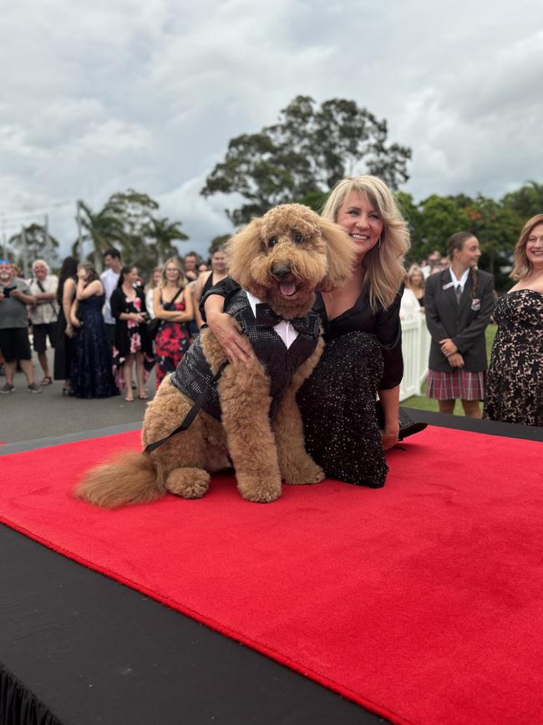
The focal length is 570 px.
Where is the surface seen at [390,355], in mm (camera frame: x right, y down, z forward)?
(591, -33, 2809)

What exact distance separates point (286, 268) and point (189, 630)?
119cm

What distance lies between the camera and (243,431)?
2.29 metres

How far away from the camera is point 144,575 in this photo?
172 centimetres

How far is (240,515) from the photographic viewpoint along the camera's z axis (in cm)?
220

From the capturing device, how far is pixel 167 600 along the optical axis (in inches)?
61.8

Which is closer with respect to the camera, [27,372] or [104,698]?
[104,698]

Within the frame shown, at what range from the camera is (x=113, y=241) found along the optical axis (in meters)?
31.6

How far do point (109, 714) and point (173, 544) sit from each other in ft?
2.59

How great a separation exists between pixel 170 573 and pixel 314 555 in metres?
0.47

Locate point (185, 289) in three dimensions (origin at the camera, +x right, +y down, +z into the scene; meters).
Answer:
(-0.96, -0.81, 6.33)

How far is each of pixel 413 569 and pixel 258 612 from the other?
533 millimetres

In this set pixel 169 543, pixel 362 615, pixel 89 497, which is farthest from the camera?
pixel 89 497

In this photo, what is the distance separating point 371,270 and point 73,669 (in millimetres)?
2116

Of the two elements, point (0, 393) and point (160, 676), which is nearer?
point (160, 676)

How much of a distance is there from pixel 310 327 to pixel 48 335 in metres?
7.08

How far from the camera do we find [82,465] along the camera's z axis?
9.76 ft

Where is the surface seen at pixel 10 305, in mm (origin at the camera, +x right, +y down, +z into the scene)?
(-3484, -758, 7547)

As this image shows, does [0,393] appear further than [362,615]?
Yes

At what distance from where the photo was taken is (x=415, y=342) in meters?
7.24

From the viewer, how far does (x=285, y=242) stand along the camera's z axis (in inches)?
82.5

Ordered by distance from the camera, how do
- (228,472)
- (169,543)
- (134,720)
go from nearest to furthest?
(134,720) → (169,543) → (228,472)

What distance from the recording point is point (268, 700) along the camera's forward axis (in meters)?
1.20
